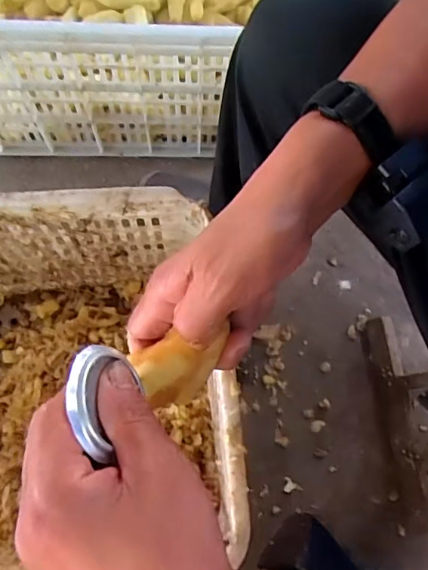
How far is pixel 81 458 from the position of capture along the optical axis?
22.3 cm

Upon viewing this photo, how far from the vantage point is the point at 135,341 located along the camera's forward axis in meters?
0.30

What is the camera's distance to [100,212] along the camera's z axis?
52.0cm

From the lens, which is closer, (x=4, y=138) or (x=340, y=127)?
(x=340, y=127)

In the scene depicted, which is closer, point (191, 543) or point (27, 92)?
point (191, 543)

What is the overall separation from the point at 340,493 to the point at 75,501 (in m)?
0.59

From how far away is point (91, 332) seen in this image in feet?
2.31

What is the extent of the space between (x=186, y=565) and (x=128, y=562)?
24mm

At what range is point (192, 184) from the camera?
74.5cm

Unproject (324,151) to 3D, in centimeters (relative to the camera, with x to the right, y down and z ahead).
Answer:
(5.9, -7.1, 26.2)

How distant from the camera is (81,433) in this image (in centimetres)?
24.1

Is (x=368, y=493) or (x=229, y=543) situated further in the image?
(x=368, y=493)

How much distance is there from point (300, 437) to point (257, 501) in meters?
0.11

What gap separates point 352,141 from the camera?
27.0 cm

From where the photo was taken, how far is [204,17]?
0.77 meters

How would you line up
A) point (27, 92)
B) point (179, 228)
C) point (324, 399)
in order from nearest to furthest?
point (179, 228) < point (27, 92) < point (324, 399)

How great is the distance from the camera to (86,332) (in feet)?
2.30

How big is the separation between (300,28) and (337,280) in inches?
19.04

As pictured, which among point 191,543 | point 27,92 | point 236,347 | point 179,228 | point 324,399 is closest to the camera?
point 191,543

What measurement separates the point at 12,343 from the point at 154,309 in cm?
51.1

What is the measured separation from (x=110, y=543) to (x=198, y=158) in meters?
0.70

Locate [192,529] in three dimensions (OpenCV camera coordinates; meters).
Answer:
(-0.009, 0.105, 0.220)

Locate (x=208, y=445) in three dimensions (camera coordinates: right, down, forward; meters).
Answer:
(-0.006, 0.189, 0.600)
